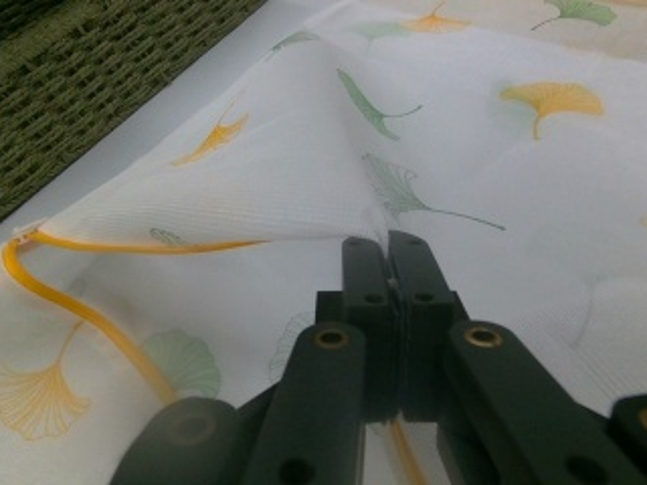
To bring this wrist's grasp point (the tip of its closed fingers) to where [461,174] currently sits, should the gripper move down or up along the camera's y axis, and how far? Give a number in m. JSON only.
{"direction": "up", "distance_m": 0.045}

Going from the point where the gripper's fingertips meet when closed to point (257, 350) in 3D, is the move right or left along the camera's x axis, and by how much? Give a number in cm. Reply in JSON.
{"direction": "left", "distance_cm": 4.4}

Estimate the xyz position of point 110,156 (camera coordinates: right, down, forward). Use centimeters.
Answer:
(-15.4, -6.2, 32.4)

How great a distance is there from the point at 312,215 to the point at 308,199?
0.51 inches

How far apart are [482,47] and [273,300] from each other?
0.736 ft

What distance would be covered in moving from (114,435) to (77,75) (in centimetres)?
24.6

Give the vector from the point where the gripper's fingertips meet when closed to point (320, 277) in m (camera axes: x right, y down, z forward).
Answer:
(-0.015, 0.009, 0.101)

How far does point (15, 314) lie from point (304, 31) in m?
0.284

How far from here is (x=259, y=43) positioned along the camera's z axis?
36.8 centimetres

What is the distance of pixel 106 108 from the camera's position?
33.3 centimetres

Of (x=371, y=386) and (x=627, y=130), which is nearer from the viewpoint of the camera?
(x=371, y=386)

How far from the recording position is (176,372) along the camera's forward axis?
0.690ft

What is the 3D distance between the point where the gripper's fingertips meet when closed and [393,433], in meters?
0.084

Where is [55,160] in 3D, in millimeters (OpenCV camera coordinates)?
(-191, -58, 320)

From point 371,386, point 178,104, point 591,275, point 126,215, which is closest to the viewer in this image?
point 371,386

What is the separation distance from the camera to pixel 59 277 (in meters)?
0.253

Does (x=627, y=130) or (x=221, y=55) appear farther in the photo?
(x=221, y=55)

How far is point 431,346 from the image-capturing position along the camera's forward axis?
80 millimetres

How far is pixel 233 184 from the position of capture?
0.258 metres

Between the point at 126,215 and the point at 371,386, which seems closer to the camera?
the point at 371,386

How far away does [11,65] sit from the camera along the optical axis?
0.934ft

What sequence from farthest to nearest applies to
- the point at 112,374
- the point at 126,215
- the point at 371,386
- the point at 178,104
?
1. the point at 178,104
2. the point at 126,215
3. the point at 112,374
4. the point at 371,386

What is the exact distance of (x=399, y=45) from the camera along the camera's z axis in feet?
1.036

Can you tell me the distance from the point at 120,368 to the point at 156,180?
0.116 m

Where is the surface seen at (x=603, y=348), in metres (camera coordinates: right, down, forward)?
(0.113, 0.043, 0.170)

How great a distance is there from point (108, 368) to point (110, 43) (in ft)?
0.771

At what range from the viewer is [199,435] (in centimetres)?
5.6
